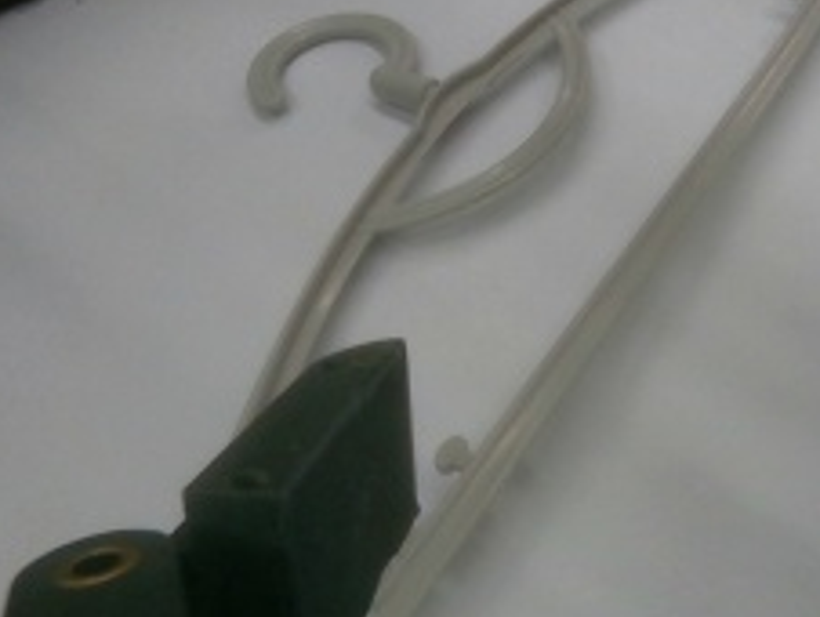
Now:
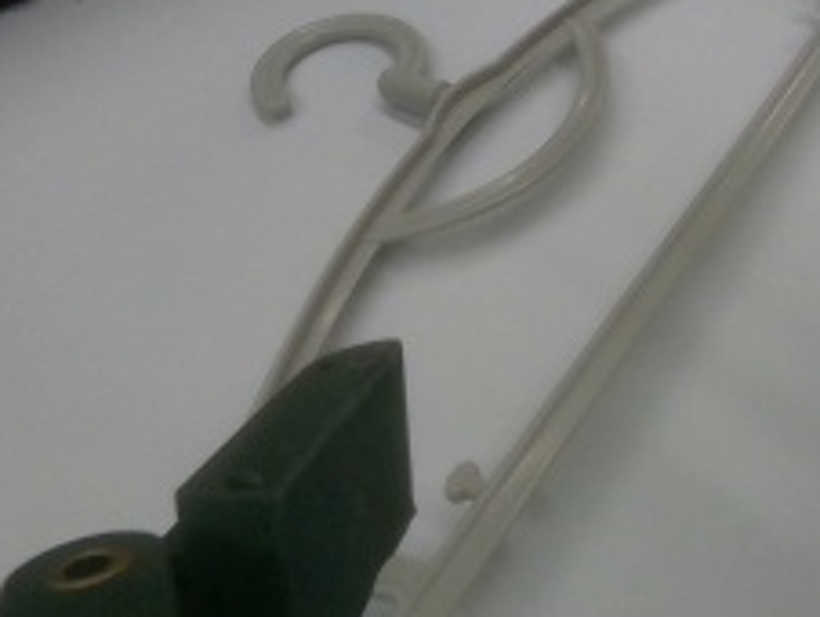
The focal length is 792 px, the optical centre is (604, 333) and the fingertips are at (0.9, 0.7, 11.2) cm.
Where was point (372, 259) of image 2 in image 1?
[366, 248]
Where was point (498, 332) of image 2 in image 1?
[486, 315]
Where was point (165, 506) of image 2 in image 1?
[172, 503]
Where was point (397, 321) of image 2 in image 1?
[391, 307]
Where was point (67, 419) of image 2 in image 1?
[72, 407]
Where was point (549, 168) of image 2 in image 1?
[535, 160]
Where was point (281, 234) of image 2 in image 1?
[278, 225]
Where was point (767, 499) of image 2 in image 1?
[744, 473]
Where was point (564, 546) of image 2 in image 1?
[546, 513]
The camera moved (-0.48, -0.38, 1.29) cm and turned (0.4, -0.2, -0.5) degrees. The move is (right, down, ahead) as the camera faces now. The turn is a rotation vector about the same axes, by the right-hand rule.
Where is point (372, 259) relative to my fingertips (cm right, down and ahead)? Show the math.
In image 1: (366, 248)
Lens distortion: small
With the camera's turn undone = (366, 248) rotated by (-0.4, 0.2, 0.5) degrees = (370, 252)
Parallax in y = 252 − 259 = -7 px, too small to triangulate
Estimated depth ≈ 24.2 cm
Right of the camera = (x − centre x) × depth ÷ focal length = (372 − 604) × 24.2 ÷ 792 = -7.1 cm
Down from the camera = (y − centre y) × depth ÷ focal length = (259 − 333) × 24.2 ÷ 792 = -2.3 cm
From the fingertips = (right, down, depth) − fingertips = (-7.1, -2.3, 24.2) − (0.9, 0.7, 11.2) = (-8.0, -3.0, 13.0) cm
Between the fingers? no
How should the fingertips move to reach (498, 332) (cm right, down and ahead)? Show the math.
In image 1: (486, 315)
Lens distortion: small
With the camera's turn undone = (486, 315) rotated by (-0.4, 0.2, 0.5) degrees = (489, 320)
Parallax in y = 320 − 332 = -12 px
Pixels from centre = 320 − 333 = -13 px
Depth = (focal length × move down − pixels from centre × move ahead) ÷ parallax = (792 × (-0.38) − (-13) × 1.29) ÷ (-12) = (-300.96 − (-16.77)) ÷ (-12) = -284.19 ÷ (-12) = 23.7 cm
Right of the camera = (x − centre x) × depth ÷ focal length = (498 − 604) × 23.7 ÷ 792 = -3.2 cm
Down from the camera = (y − centre y) × depth ÷ focal length = (332 − 333) × 23.7 ÷ 792 = 0.0 cm
From the fingertips = (right, down, depth) − fingertips = (-3.2, 0.0, 23.7) − (0.9, 0.7, 11.2) = (-4.1, -0.7, 12.5) cm
Between the fingers? no
